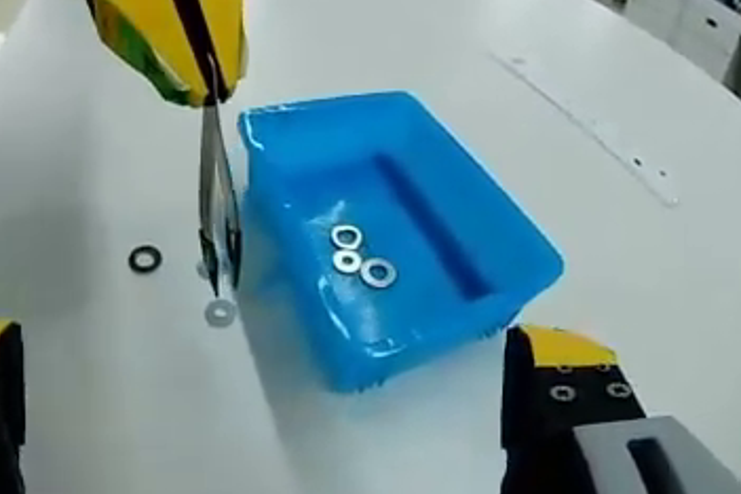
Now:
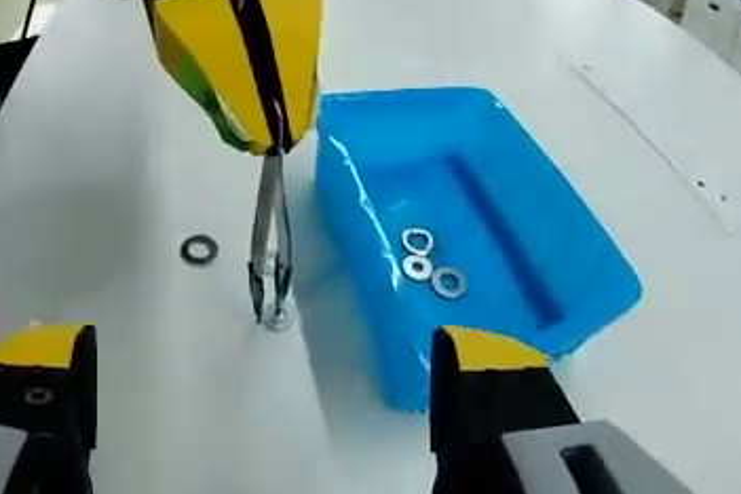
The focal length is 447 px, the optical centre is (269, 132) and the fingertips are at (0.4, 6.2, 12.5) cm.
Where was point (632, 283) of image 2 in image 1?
[554, 261]
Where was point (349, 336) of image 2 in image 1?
[288, 328]
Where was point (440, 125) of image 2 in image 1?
[367, 129]
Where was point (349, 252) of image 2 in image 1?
[284, 249]
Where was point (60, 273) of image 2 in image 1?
[19, 289]
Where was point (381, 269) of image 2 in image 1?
[311, 265]
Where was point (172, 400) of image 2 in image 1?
[128, 397]
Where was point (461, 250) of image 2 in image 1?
[389, 242]
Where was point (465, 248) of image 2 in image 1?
[393, 240]
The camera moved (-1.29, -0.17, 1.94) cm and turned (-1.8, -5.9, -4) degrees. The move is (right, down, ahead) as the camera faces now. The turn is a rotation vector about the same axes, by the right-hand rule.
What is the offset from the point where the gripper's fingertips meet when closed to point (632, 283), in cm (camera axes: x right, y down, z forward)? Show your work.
Match in image 1: (554, 261)
Lens distortion: too large to triangulate
Depth ~ 14.2 cm
Right of the camera ~ 16.2 cm
Down from the camera ~ 6.8 cm
Offset = (right, down, depth) - fingertips = (16.2, 6.8, 14.2) - (0.4, 6.2, 12.5) = (15.8, 0.6, 1.7) cm
Between the fingers? no
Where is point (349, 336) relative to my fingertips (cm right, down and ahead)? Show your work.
Match in image 1: (288, 328)
Lens distortion: too large to triangulate
Depth ~ 18.7 cm
Right of the camera ~ 3.6 cm
Down from the camera ~ 9.4 cm
Offset = (right, down, depth) - fingertips = (3.6, 9.4, 18.7) - (0.4, 6.2, 12.5) = (3.2, 3.2, 6.2) cm
Between the fingers? no
